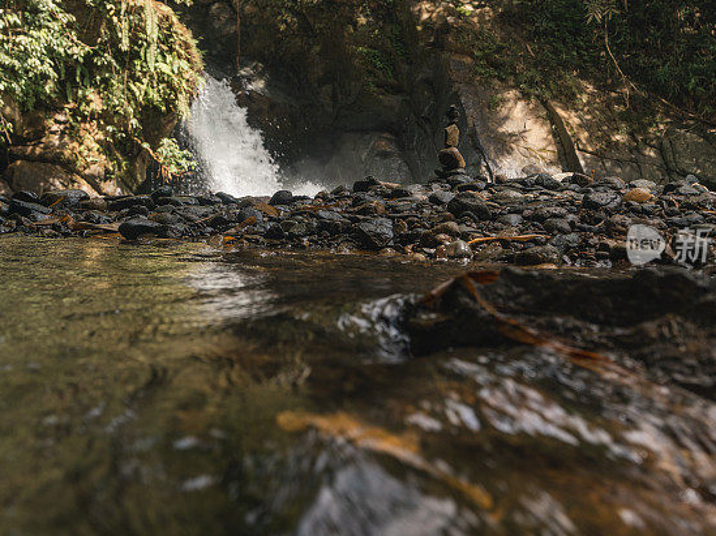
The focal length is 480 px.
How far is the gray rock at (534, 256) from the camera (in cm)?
380.9
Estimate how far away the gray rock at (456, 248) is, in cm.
430.9
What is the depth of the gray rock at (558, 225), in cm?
473.8
